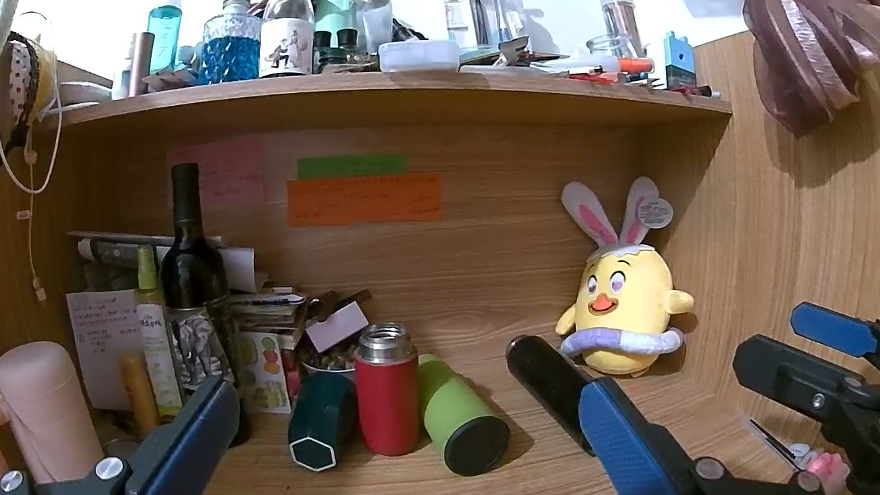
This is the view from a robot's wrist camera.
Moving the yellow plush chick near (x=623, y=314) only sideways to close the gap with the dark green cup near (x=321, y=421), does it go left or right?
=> left
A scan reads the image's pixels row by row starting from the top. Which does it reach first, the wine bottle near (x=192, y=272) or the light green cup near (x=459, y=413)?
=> the wine bottle
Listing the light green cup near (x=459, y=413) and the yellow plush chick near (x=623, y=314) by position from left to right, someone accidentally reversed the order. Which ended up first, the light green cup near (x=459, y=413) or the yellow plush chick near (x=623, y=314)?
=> the yellow plush chick
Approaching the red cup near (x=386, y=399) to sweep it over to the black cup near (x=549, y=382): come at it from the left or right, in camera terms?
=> left
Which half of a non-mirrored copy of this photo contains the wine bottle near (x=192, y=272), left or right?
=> left
